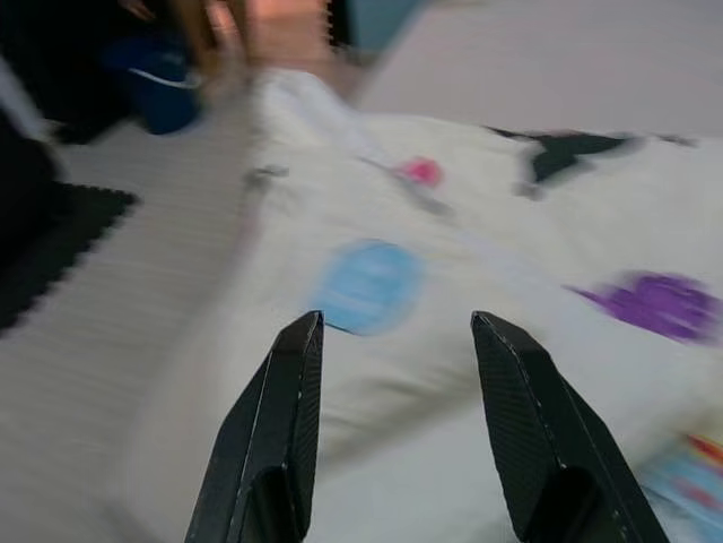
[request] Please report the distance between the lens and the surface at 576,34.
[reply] approximately 94.4 cm
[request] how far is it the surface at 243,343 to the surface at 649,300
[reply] approximately 35.2 cm
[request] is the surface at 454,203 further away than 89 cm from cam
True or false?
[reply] false
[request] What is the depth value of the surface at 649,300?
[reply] approximately 41.5 cm
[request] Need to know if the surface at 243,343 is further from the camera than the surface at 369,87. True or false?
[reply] false
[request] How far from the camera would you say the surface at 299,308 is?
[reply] approximately 36.5 cm
